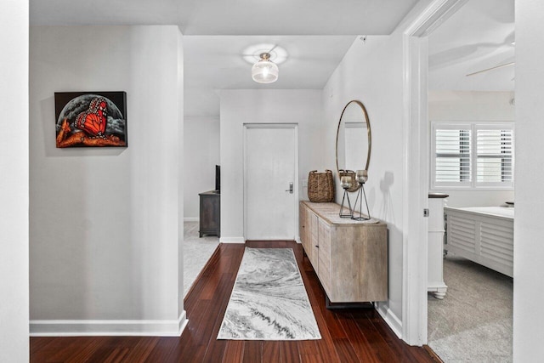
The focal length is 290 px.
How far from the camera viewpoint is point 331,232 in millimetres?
2236

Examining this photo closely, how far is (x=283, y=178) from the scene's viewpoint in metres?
4.86

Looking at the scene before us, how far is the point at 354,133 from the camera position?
3.03 metres

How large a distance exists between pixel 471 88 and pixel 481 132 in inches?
29.8

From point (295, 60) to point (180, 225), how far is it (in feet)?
8.20

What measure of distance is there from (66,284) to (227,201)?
8.98 ft

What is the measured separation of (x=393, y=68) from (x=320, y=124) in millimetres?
2621

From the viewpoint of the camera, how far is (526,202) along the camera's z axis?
38.2 inches

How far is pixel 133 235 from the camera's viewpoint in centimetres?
213

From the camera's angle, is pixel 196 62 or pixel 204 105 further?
pixel 204 105

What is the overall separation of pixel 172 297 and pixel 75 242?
828mm

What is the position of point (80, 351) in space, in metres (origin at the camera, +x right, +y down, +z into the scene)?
(-1.27, 1.12, 1.89)

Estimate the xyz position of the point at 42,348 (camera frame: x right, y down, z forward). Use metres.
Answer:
(-1.55, 1.12, 1.93)

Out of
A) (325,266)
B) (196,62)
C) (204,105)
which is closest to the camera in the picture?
(325,266)

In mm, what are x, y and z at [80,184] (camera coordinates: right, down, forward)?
(-1425, 25, 2125)

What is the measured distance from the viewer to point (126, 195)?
2.13 metres

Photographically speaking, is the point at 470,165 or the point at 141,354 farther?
the point at 470,165

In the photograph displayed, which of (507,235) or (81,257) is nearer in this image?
(81,257)

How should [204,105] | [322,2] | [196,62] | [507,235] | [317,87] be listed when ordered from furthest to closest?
[204,105] > [317,87] > [196,62] > [507,235] > [322,2]

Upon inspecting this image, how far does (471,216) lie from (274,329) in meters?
2.73

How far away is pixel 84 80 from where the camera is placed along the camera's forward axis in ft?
6.91

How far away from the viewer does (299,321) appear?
86.7 inches

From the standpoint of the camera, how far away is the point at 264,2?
72.5 inches
